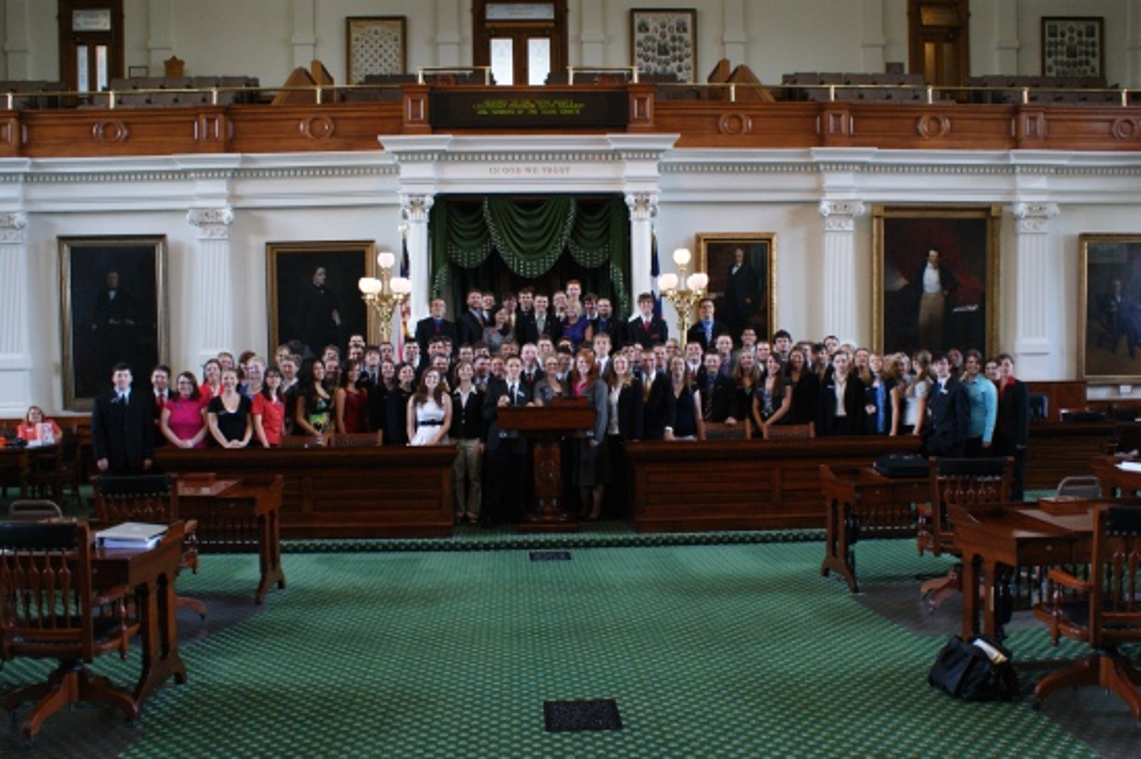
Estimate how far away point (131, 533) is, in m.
5.801
